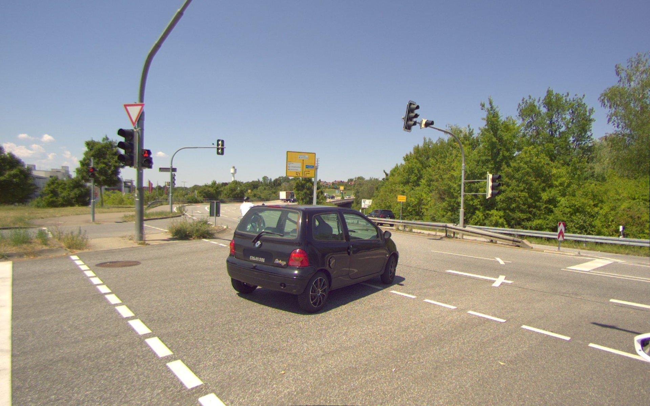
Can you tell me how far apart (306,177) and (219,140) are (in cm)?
2833

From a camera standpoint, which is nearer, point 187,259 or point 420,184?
point 187,259

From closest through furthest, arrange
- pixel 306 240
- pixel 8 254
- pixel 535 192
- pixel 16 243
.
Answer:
pixel 306 240 < pixel 8 254 < pixel 16 243 < pixel 535 192

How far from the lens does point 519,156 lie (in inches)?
958

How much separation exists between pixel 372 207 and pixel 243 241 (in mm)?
48794

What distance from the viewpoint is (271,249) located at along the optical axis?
4.02 metres

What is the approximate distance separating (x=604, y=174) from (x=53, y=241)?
31.1 metres

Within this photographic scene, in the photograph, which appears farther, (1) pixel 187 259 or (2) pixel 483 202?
(2) pixel 483 202

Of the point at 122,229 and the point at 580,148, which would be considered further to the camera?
the point at 580,148

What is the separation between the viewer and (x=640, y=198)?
1962 cm

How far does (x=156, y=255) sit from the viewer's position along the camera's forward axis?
26.8ft

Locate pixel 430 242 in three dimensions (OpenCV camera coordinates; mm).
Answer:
(4555, 1558, 14735)

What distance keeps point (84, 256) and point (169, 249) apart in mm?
2008

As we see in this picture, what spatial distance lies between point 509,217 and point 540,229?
3.59 meters

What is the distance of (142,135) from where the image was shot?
10978mm

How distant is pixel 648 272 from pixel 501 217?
15.5 meters

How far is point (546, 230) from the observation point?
2018 cm

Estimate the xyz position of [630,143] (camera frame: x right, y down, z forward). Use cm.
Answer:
(2243, -437, 2467)

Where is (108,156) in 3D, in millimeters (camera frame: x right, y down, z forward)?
(-24899, -5301, 37887)

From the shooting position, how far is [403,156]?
43.3m

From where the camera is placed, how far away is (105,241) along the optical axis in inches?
401

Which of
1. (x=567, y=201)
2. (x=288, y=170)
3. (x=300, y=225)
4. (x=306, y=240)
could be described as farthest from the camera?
(x=288, y=170)

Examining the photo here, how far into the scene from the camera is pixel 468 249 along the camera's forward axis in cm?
1247
